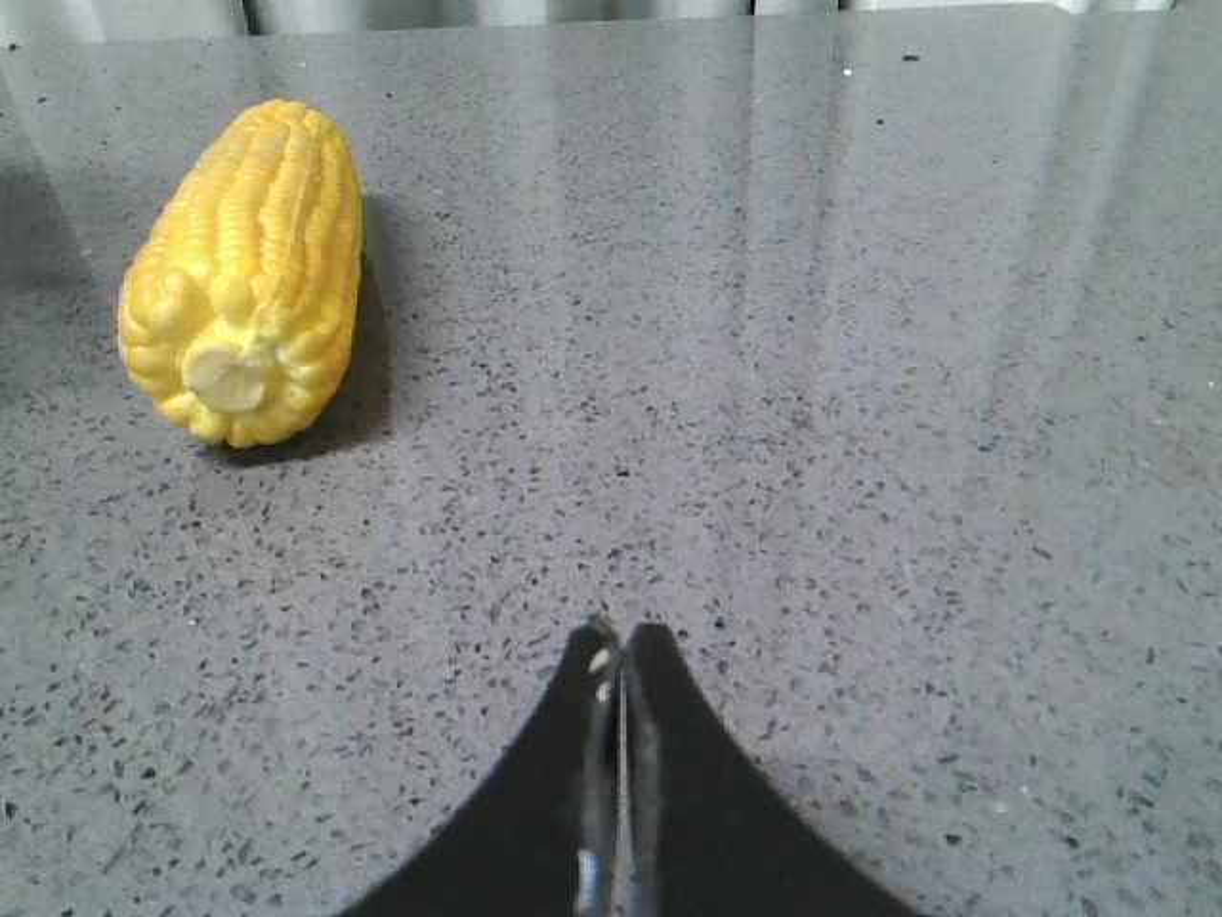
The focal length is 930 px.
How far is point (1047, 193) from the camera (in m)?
0.344
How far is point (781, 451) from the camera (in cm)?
22.2
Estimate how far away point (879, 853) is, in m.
0.142
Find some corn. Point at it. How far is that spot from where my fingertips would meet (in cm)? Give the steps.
Where the fingertips would meet: at (623, 692), depth: about 11.7 cm
Corn: at (243, 277), depth: about 20.0 cm
Forward = object depth - fingertip depth = 20.0 - 11.7 = 8.3 cm
Right of the fingertips: about -8.0 cm
Down from the fingertips: about -6.6 cm
Straight-line distance = sqrt(forward^2 + right^2 + down^2) = sqrt(8.3^2 + (-8.0)^2 + (-6.6)^2) = 13.3 cm
